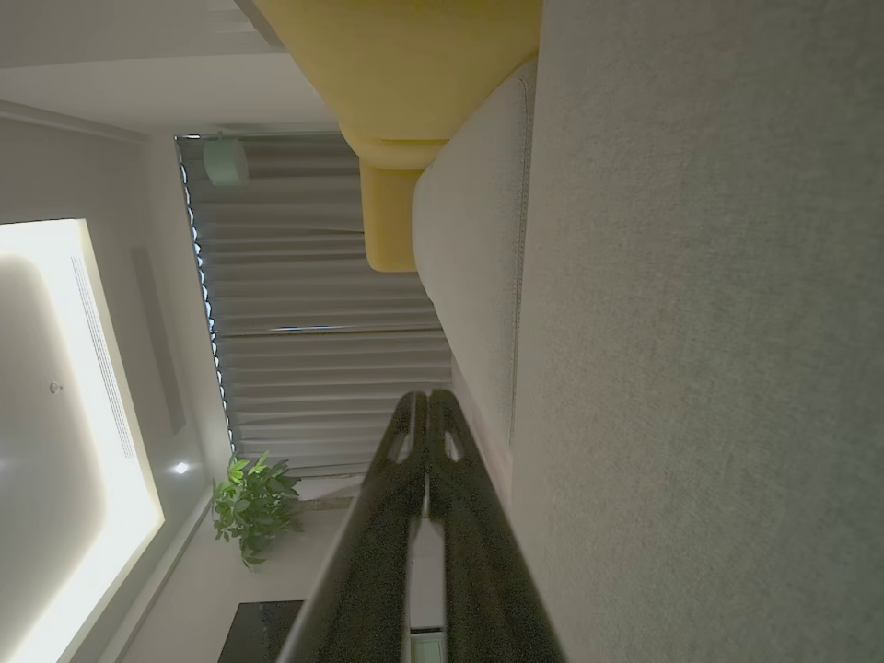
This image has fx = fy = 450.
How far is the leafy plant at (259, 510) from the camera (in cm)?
332.3
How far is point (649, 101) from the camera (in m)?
0.191
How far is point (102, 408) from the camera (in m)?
3.006
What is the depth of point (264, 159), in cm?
344.9
